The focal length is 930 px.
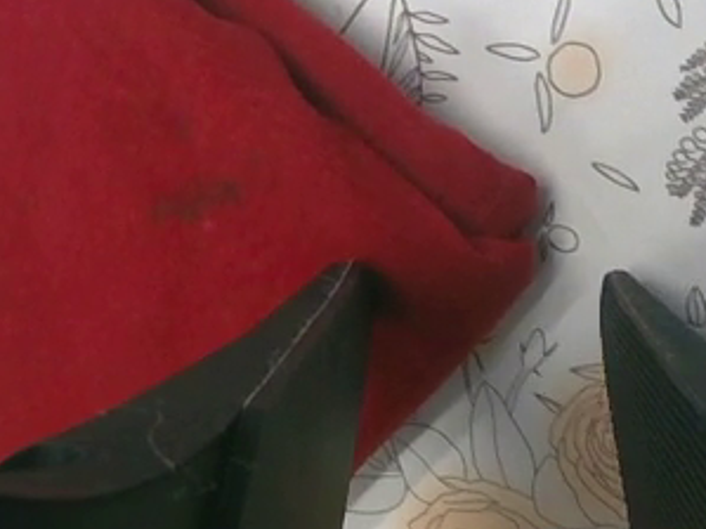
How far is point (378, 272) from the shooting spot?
0.148m

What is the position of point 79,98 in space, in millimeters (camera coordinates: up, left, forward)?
(30, 49, 172)

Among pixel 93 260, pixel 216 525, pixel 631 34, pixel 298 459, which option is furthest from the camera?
pixel 93 260

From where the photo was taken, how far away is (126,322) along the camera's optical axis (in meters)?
0.178

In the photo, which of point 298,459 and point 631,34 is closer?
point 298,459

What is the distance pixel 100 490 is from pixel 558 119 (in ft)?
0.344

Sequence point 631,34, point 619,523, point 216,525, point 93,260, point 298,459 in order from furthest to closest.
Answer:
point 93,260
point 619,523
point 631,34
point 298,459
point 216,525

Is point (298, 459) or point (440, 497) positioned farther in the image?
point (440, 497)

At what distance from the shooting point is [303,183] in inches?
5.82

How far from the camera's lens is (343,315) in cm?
13.2

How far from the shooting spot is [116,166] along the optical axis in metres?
0.170

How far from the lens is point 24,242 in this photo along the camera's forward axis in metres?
0.191

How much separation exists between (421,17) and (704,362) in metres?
0.086

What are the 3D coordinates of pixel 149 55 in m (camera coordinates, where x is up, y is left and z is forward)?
(0.035, 0.034, 0.159)

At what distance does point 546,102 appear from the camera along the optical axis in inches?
5.86

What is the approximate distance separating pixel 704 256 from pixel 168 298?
0.092m

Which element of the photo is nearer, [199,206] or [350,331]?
[350,331]

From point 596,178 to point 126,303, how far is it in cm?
8.8

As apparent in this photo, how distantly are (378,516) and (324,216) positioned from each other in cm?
7.3

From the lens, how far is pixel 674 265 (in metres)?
0.142

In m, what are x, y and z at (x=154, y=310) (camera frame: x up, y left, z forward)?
(-0.008, 0.035, 0.173)

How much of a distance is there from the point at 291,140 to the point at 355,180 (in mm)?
12

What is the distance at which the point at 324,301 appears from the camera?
128 millimetres
